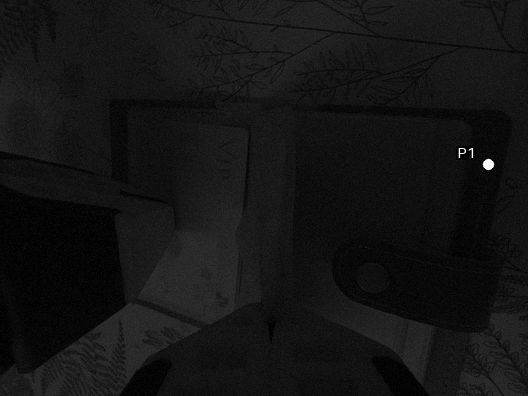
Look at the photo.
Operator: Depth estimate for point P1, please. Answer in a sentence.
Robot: Seen from the camera, point P1 lies at a depth of 3.8 inches.
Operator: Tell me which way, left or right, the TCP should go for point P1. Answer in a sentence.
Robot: Point P1 is positioned to the gripper's right.
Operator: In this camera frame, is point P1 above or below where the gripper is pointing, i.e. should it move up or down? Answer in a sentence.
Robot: In the wrist camera image, pointing straight at point P1 requires the gripper to move up.
